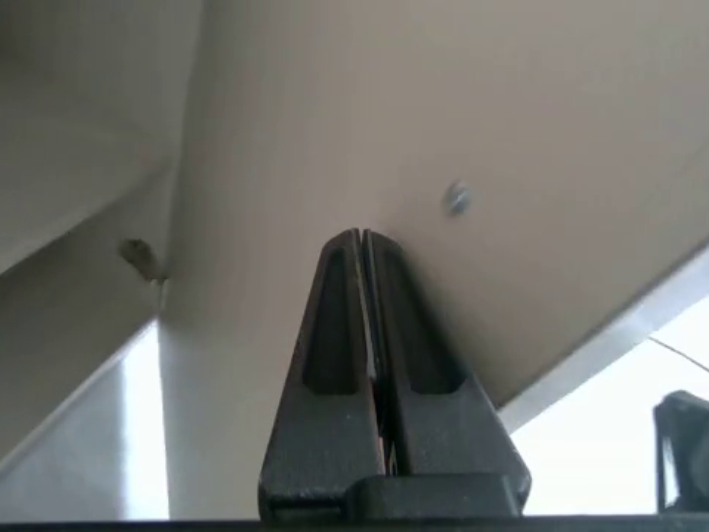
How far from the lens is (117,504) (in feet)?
2.040

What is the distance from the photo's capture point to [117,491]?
63.0 cm

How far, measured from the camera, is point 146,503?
2.093 ft

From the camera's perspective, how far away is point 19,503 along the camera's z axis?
561 millimetres

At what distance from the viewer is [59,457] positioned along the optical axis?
0.606 metres

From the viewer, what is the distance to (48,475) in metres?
0.591
